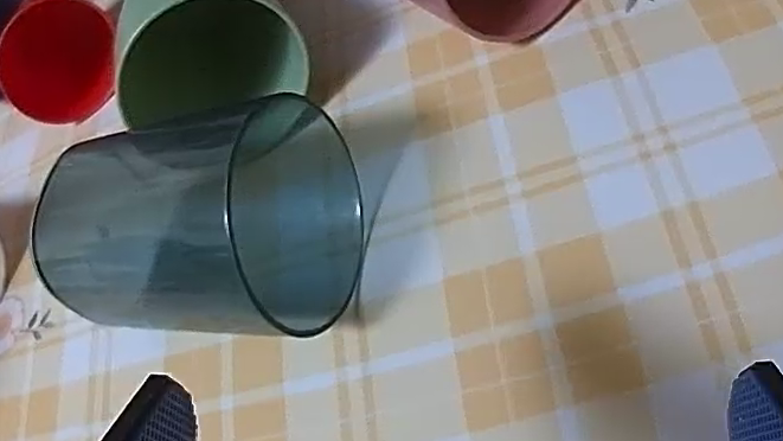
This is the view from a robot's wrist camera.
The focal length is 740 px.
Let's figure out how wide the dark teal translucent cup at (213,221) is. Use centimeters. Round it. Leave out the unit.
6
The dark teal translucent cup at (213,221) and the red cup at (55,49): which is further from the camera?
red cup
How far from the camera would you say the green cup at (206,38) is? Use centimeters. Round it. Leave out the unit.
28
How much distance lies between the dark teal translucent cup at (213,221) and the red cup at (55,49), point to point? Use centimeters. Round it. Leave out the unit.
22
